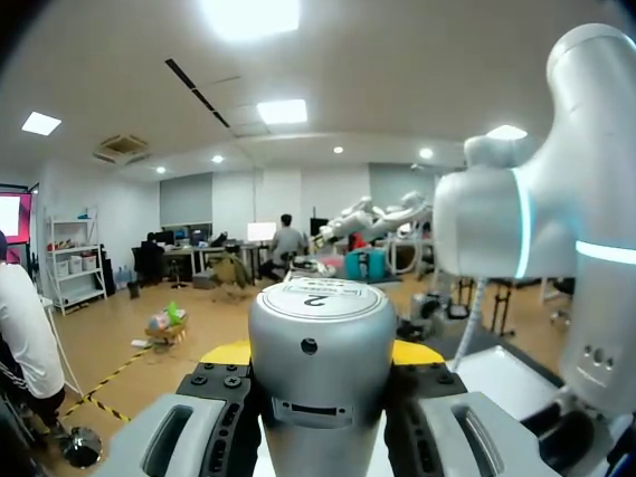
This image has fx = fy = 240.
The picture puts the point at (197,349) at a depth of 1.87 m.
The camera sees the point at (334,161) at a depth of 4.74 m.
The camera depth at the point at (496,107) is 2.09 m.
